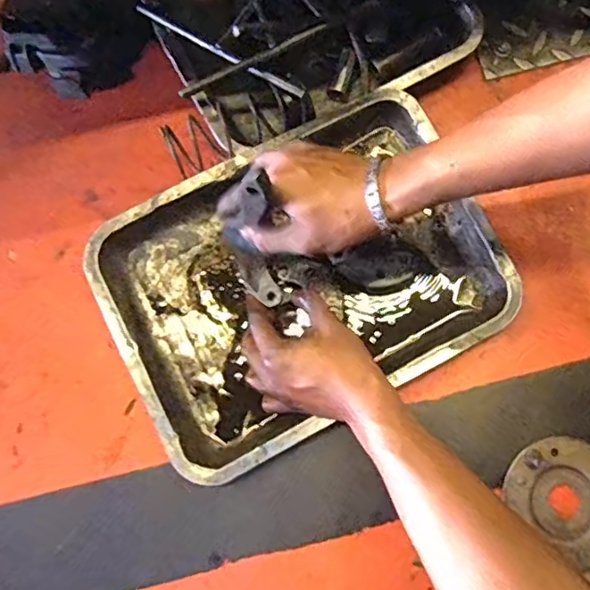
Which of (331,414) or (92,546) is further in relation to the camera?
(92,546)

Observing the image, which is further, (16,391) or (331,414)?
(16,391)

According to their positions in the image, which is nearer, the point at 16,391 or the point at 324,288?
the point at 324,288

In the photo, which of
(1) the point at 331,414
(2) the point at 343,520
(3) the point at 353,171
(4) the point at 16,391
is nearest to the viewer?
(3) the point at 353,171

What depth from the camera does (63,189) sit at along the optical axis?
64.0cm

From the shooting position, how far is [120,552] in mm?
578

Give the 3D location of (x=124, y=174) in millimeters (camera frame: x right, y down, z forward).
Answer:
(-178, -131, 634)

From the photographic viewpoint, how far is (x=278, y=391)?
0.500 meters

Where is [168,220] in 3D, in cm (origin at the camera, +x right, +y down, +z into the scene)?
(-12.1, -7.6, 58.3)

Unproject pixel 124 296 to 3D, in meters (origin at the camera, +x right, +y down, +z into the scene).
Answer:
(-0.160, -0.001, 0.583)

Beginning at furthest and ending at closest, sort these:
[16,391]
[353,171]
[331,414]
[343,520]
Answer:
[16,391] > [343,520] > [331,414] > [353,171]

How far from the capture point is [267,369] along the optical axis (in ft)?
1.614

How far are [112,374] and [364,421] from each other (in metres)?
0.278

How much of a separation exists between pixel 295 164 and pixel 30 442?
0.383m

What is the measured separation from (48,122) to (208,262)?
24.5cm

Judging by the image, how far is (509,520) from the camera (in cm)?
37.3

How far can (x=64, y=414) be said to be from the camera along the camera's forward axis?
60.2cm

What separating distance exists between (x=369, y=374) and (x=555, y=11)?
1.444 feet

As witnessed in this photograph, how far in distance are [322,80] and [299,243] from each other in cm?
24.4

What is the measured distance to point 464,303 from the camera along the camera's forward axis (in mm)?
550

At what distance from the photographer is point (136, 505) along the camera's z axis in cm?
57.9

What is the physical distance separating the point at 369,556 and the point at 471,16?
0.523 metres

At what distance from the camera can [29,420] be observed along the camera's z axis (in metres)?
0.605
